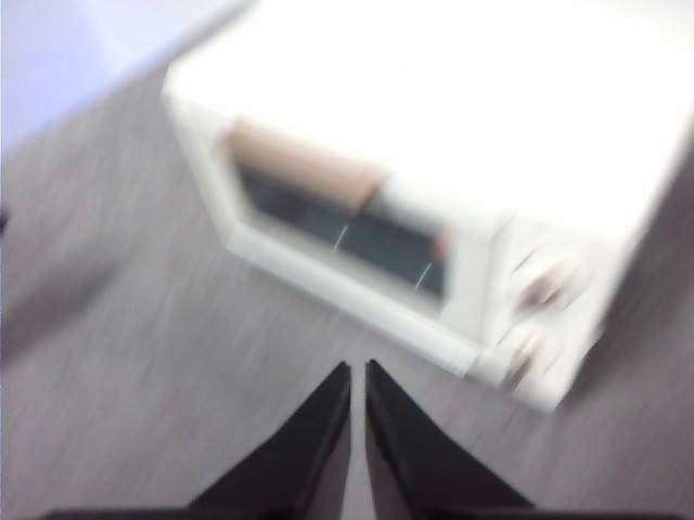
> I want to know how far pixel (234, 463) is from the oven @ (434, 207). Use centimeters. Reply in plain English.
As the crow flies, pixel (234, 463) to the oven @ (434, 207) is 25.8cm.
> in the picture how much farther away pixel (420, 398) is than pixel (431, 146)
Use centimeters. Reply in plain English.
The camera's distance to pixel (420, 398) is greater than its distance to pixel (431, 146) by 11.4cm.
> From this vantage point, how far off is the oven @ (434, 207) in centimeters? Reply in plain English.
Relative to the camera, the oven @ (434, 207) sits at a depth of 31.1cm.
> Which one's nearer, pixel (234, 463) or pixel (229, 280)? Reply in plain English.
Of pixel (229, 280) and pixel (234, 463), the one nearer the lens is pixel (234, 463).
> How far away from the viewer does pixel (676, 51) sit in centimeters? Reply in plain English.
By my estimate, pixel (676, 51) is 32.8cm from the camera.
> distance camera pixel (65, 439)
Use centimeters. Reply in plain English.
The camera is separated from pixel (65, 439) by 42.2cm.
